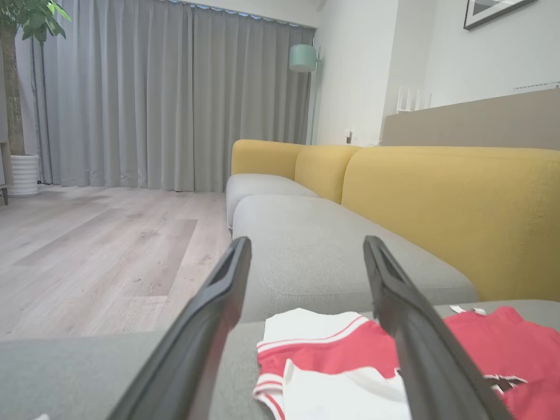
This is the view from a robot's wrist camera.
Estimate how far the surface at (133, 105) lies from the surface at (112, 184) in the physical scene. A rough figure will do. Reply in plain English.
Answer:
A string stretched from the surface at (112, 184) to the surface at (133, 105) would measure 3 ft.
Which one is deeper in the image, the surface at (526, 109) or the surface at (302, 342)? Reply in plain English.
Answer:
Of the surface at (302, 342) and the surface at (526, 109), the more distant from the viewpoint is the surface at (526, 109).
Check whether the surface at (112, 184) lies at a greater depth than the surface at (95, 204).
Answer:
Yes.
